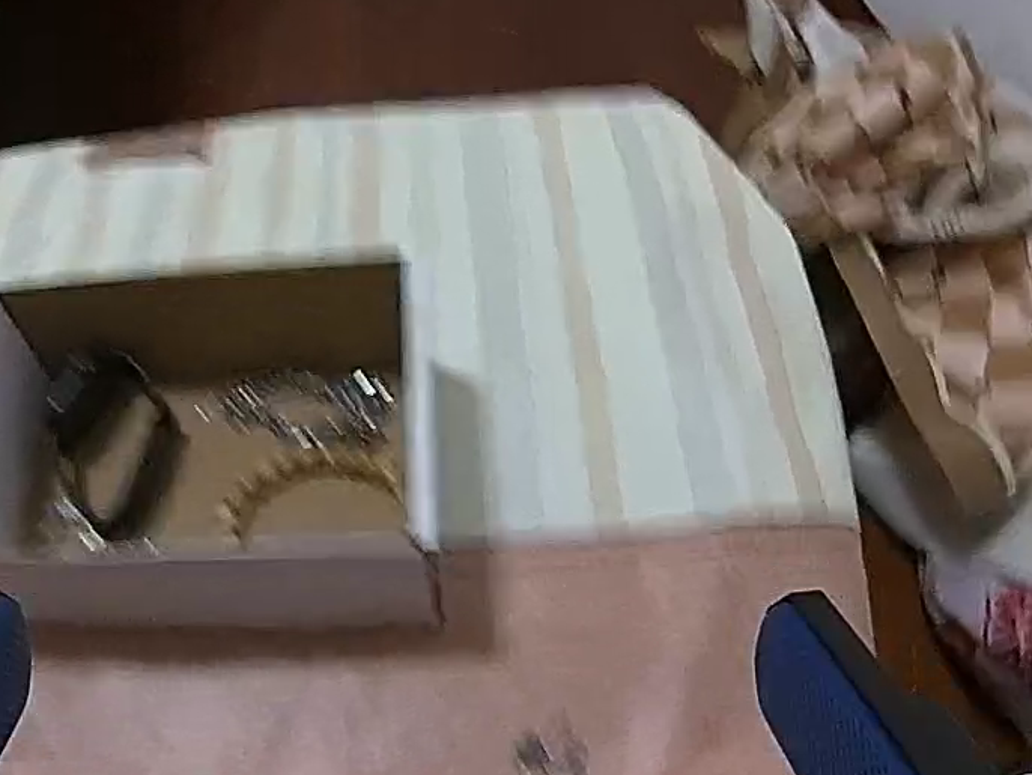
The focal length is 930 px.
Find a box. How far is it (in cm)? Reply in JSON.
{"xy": [334, 556], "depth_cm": 27.0}
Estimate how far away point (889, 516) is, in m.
0.724
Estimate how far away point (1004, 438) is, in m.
0.572
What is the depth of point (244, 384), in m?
0.388
